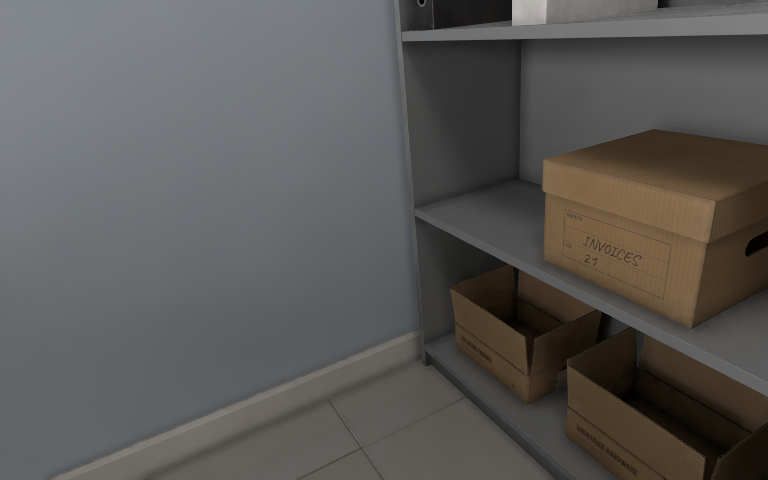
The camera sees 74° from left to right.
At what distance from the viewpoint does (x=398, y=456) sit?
3.938 feet

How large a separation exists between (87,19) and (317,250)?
0.66 meters

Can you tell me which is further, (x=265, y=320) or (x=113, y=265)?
(x=265, y=320)

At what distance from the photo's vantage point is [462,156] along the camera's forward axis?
4.314 feet

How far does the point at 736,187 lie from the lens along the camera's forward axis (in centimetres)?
68.4

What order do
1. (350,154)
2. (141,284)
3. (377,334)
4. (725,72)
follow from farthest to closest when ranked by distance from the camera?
(377,334) → (350,154) → (141,284) → (725,72)

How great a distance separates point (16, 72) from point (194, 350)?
2.158 ft

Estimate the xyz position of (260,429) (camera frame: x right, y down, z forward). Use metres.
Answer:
(-0.324, 0.497, 1.325)

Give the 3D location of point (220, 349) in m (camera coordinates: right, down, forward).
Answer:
(-0.393, 0.263, 1.215)

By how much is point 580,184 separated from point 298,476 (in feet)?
2.94

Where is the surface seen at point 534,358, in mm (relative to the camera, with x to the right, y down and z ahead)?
(341, 269, 1146)

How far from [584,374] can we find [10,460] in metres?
1.22

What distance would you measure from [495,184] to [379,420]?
0.71 metres

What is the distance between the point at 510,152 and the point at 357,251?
50.3 centimetres

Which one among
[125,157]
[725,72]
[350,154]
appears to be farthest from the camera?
[350,154]

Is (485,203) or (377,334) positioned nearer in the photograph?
(485,203)

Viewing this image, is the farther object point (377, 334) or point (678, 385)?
point (377, 334)

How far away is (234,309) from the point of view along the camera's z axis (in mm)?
1200

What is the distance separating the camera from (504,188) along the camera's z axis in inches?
53.89

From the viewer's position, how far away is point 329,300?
4.336ft

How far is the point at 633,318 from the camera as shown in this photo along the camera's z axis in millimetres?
776

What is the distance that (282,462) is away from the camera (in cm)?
121.7

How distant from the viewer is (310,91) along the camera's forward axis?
1.12 metres
